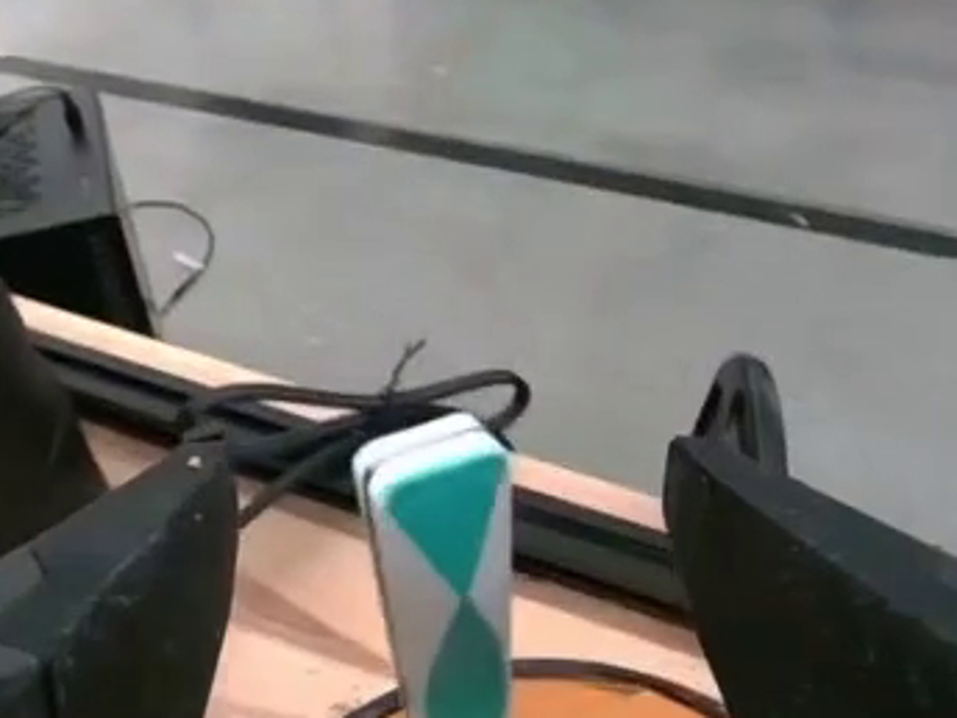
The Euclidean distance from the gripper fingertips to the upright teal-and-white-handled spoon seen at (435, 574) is 1.2 centimeters.
